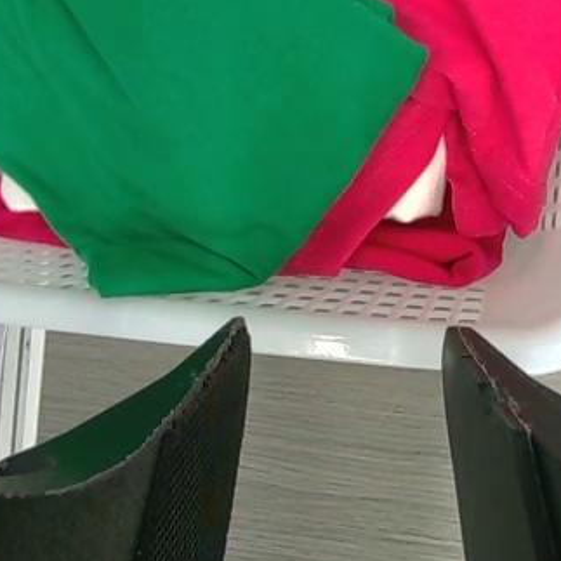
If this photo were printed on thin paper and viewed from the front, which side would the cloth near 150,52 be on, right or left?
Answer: left
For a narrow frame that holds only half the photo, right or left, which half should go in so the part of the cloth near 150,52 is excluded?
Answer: right
